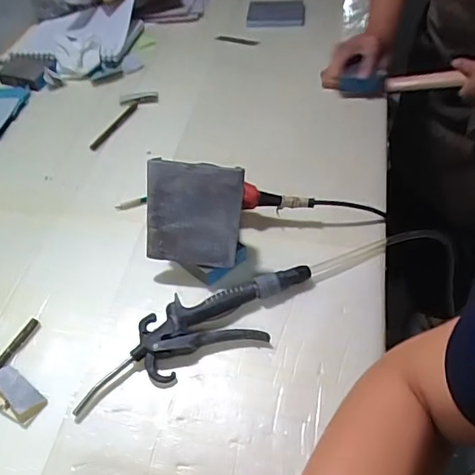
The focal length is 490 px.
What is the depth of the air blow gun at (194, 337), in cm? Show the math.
Opposite edges: (74, 416), (308, 267)
Real size ≈ 32.2 cm
Size in pixels = √((308 − 74)² + (416 − 267)²) = 277 px
Distance from the camera = focal length × real size ÷ size in pixels = 490 × 32.2 ÷ 277 = 57.0 cm
